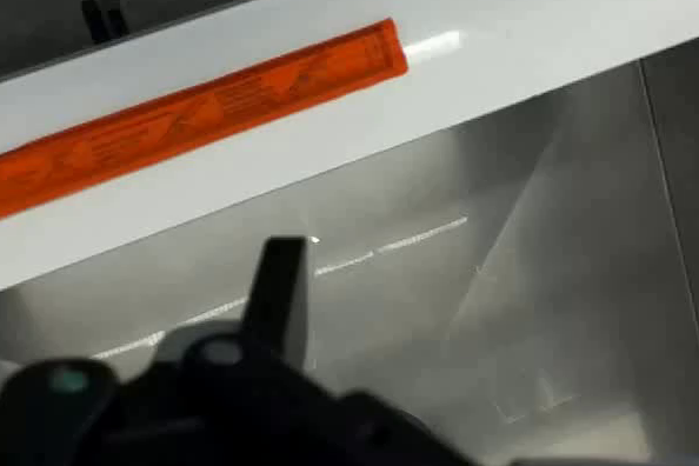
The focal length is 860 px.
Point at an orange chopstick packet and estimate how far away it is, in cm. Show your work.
Location: (164, 133)
Opposite edges: (147, 101), (167, 158)
Apparent size = √((167 − 147)² + (158 − 101)²) = 60 px
True size ≈ 2.6 cm
Distance = focal length × true size ÷ apparent size = 860 × 2.6 ÷ 60 = 37.3 cm
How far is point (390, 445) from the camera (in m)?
0.09
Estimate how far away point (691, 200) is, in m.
0.63
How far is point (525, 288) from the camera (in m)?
0.64
